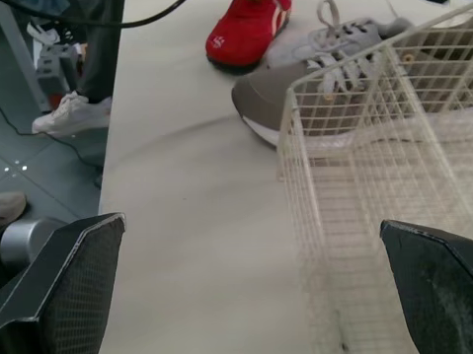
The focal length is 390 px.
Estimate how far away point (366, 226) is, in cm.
33.1
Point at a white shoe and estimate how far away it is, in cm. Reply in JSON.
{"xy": [75, 115], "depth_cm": 97.3}
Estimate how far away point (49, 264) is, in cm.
6.8
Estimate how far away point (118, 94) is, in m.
0.437
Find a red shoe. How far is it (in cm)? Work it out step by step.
Position in the image: (240, 38)
Endpoints: (229, 7), (275, 36)
Size in the image = √((275 − 229)² + (36 − 7)²) = 54 px
Physical size ≈ 6.3 cm
Distance = focal length × physical size ÷ size in the image = 390 × 6.3 ÷ 54 = 45.5 cm
